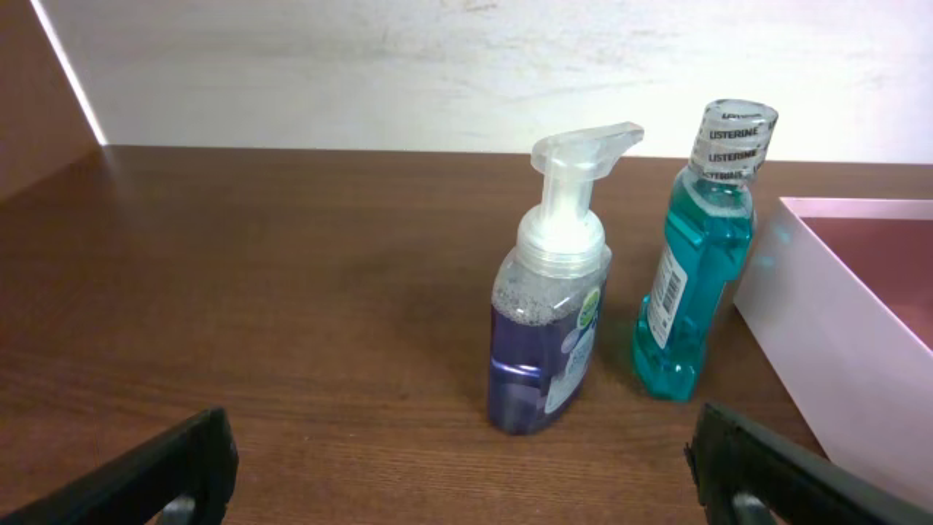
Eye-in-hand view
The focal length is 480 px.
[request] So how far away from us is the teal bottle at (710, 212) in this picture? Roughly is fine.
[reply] 23 centimetres
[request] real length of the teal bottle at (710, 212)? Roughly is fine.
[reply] 17 centimetres
